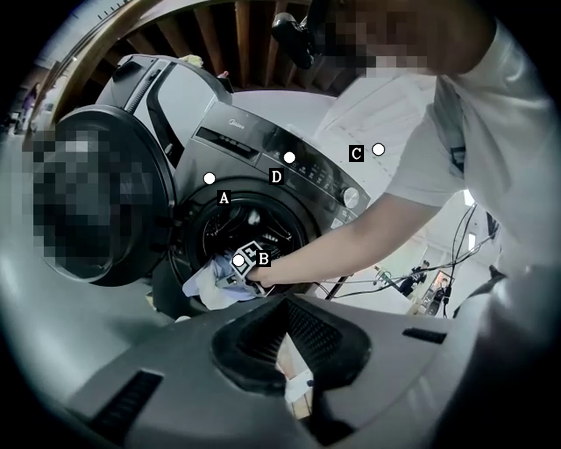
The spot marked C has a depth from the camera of 210.7 centimetres.
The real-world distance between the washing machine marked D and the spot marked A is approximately 21.7 centimetres.
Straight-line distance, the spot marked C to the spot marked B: 315.8 centimetres.
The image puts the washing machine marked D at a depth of 32.5 centimetres.
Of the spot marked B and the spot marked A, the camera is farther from the spot marked B.
